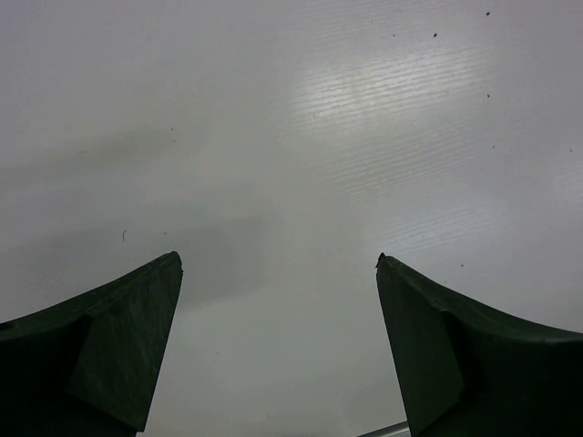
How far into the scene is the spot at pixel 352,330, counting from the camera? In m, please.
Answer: 0.339 metres.
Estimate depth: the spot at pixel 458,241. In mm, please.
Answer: 330 millimetres.
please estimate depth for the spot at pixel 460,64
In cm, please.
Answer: 29.1 centimetres.
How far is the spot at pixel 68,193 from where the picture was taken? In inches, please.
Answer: 10.9 inches.
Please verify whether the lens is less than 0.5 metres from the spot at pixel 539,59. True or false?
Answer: True.
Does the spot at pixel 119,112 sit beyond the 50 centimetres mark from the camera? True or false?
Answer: False.
